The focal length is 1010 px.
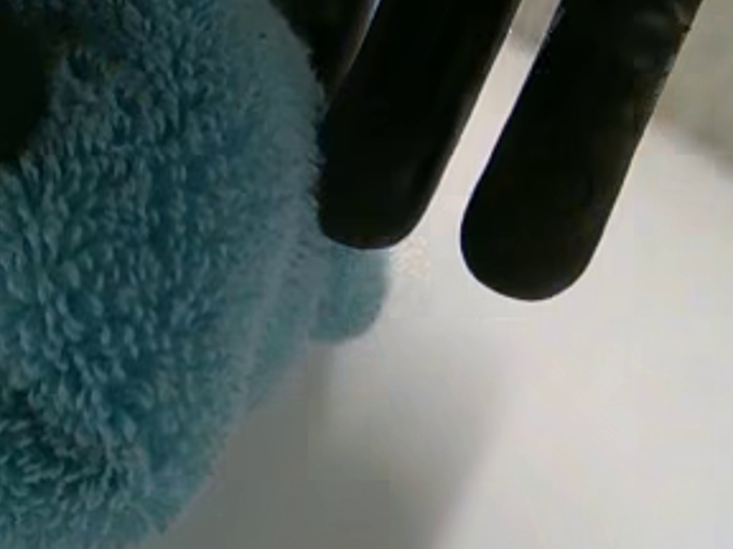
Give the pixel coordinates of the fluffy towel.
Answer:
(103,306)

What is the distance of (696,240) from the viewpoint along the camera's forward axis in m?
0.508

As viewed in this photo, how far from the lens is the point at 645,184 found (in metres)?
0.538

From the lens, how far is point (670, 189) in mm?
547

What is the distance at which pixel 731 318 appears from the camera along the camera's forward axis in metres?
0.458

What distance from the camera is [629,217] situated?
19.51 inches

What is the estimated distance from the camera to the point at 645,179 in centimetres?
54.5
